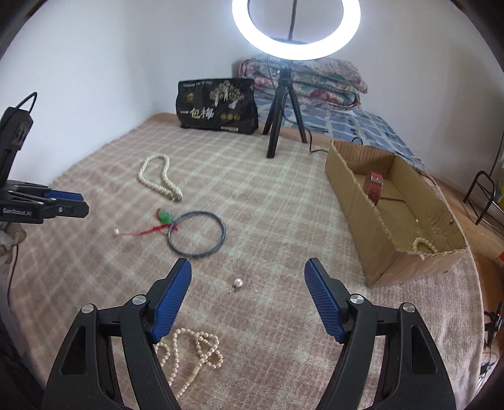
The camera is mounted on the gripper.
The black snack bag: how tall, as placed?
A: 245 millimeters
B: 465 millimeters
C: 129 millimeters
C
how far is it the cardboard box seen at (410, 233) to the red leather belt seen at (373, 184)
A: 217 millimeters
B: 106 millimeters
B
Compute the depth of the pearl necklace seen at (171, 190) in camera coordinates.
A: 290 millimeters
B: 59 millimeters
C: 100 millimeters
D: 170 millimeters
A
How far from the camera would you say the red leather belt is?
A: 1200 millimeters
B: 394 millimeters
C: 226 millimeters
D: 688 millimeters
C
